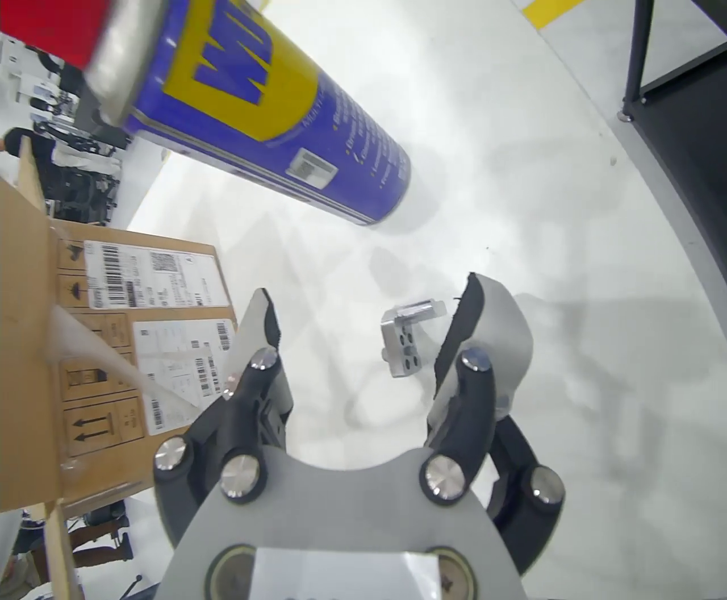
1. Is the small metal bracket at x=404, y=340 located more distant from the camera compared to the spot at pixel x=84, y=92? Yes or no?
No.
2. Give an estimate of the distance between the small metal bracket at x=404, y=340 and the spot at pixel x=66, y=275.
0.279 m
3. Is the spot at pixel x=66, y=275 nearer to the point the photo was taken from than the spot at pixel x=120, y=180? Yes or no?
Yes.
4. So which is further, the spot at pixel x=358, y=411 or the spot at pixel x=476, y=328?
The spot at pixel x=358, y=411 is deeper.
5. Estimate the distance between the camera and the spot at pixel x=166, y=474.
Roughly 0.064 m.
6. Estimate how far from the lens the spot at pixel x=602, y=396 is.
0.117 m, roughly.
